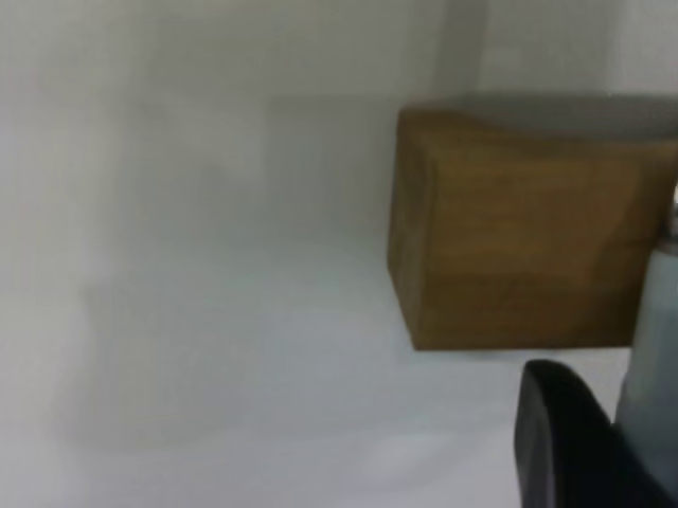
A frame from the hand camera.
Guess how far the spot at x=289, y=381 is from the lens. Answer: Depth: 14.4 centimeters.
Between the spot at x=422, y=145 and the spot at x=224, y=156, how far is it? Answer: approx 3.9 centimeters
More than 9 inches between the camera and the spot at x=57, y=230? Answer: no
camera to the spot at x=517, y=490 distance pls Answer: 16.8 centimeters.
